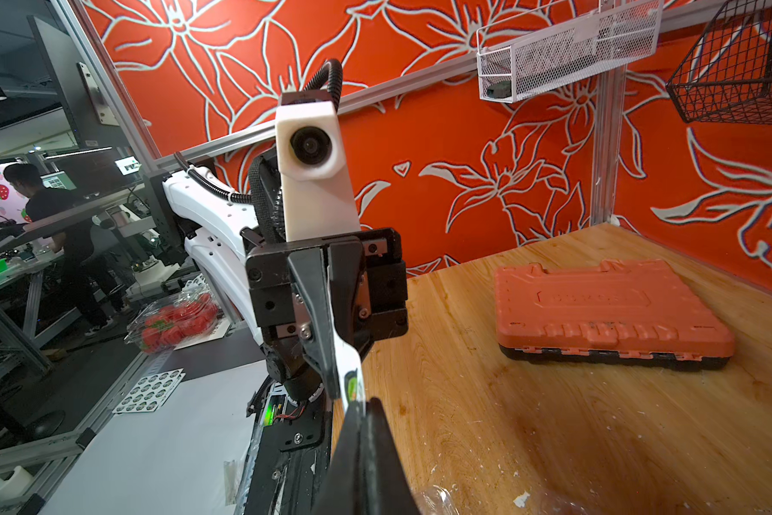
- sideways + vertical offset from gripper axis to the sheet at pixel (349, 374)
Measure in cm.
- left 0.7cm, then up 0.3cm
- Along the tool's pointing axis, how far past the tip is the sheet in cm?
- 1.3cm
